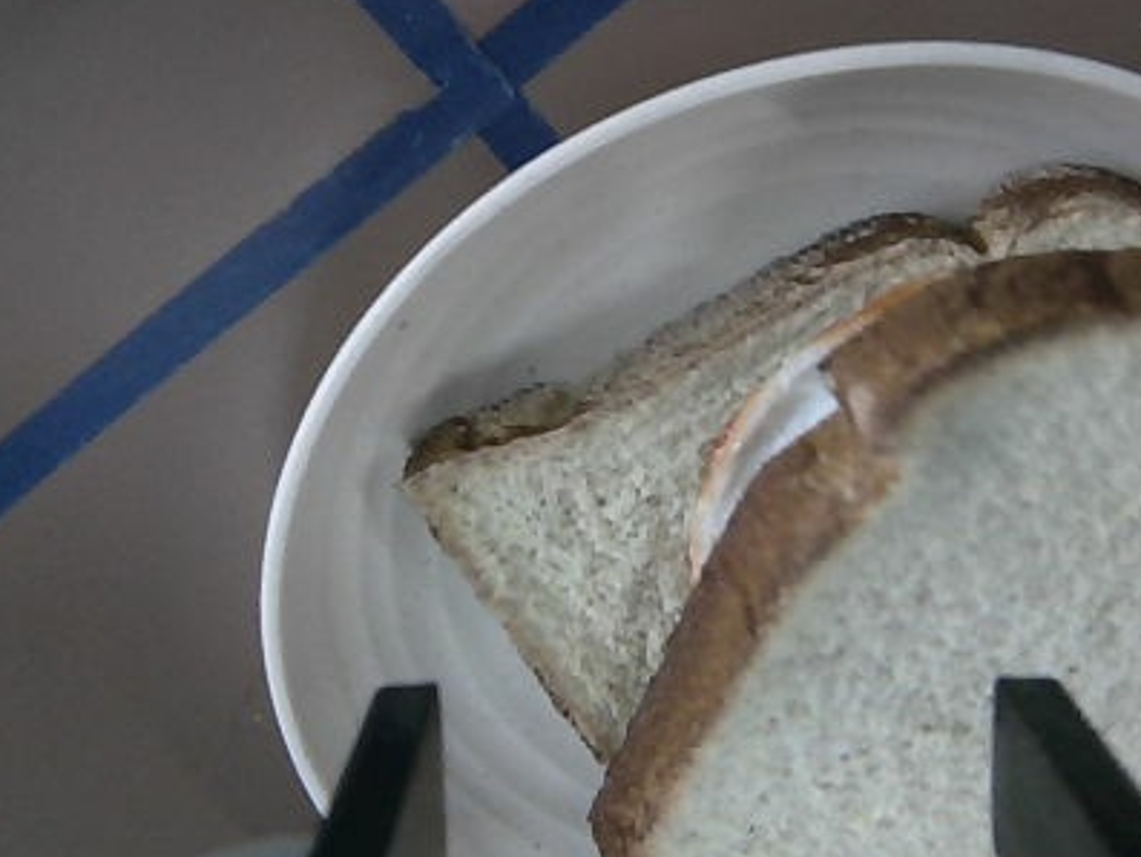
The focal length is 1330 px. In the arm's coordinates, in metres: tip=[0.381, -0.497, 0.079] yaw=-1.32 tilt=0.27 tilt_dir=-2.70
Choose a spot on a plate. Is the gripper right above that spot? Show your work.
Plate: at (719, 173)
Where the gripper would land: (670, 494)
Gap right in the image ≈ 0.008 m
Gap up in the image ≈ 0.052 m
Image right, in the arm's axes = (cos(yaw), sin(yaw)) = (cos(-1.32), sin(-1.32)) = (0.248, -0.969)
Image up, in the arm's axes = (-sin(yaw), cos(yaw)) = (0.969, 0.248)
Move = gap right × image right + gap up × image up = 0.008 × (0.248, -0.969) + 0.052 × (0.969, 0.248) = (0.052, 0.005) m
New position = tip + move = (0.381, -0.497) + (0.052, 0.005) = (0.433, -0.492) m
Distance to move = √(0.052² + 0.005²) = 0.052 m
Lined up (within 0.02 m)? 0.052 ≥ 0.02, so no
